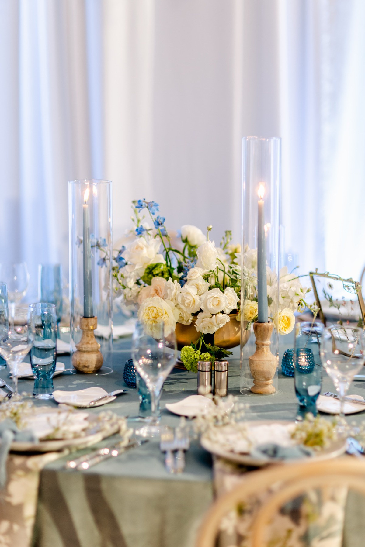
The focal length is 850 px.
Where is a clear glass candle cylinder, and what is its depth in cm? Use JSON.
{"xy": [266, 246], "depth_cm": 171.4}
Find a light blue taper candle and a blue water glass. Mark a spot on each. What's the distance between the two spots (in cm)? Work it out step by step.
Light blue taper candle: pixel (261, 263), depth ~ 168.8 cm
Blue water glass: pixel (43, 347), depth ~ 167.7 cm
Gap across the image ~ 46.5 cm
Depth gap = 168.8 - 167.7 = 1.1 cm
Total distance = sqrt(gap across the image**2 + depth gap**2) = sqrt(46.5**2 + 1.1**2) = 46.5 cm
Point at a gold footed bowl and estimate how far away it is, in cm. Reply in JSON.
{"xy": [220, 336], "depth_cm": 180.5}
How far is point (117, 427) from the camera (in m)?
1.470
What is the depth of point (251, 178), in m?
1.717
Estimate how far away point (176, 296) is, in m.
1.785
